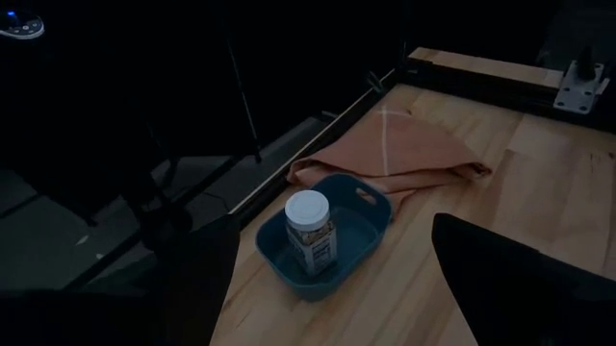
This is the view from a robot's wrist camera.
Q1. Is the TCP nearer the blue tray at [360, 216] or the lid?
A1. The lid

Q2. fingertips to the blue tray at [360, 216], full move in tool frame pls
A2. Right 5.7 cm, down 14.1 cm, forward 28.3 cm

